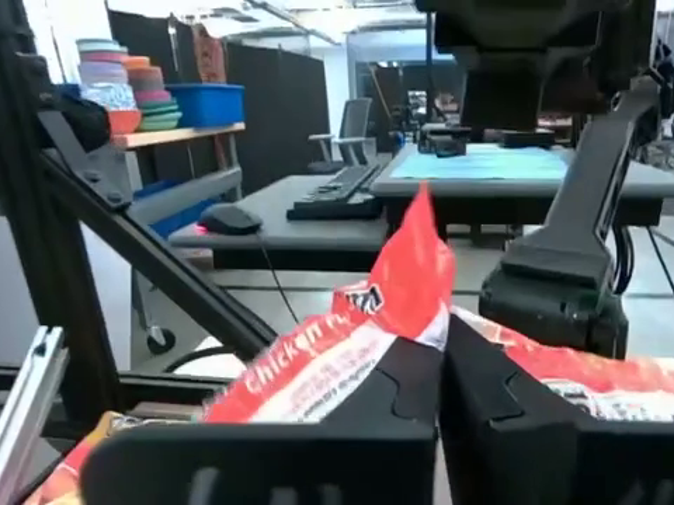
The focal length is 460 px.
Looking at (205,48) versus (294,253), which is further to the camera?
(205,48)

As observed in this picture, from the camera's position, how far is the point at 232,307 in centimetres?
32.8

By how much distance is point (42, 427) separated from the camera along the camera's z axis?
347 mm

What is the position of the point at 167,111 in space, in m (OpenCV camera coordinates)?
(-0.670, -0.565, 1.920)

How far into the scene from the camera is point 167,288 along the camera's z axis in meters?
0.320

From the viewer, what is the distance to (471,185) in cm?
67.8

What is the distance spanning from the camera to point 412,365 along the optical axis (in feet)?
0.248

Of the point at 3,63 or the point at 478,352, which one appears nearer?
the point at 478,352

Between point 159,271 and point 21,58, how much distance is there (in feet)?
0.512

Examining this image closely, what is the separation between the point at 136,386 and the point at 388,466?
1.425 ft

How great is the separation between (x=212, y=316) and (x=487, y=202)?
0.487 meters

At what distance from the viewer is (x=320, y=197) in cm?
85.0

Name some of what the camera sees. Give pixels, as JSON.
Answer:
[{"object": "white-and-red Maruchan packet", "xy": [355, 344]}]

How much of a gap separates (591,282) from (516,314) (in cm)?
4.6

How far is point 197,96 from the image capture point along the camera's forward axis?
1987 millimetres

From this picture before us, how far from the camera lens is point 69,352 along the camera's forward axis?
0.365 meters

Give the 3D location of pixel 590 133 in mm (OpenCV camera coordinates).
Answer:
(180, -85, 307)
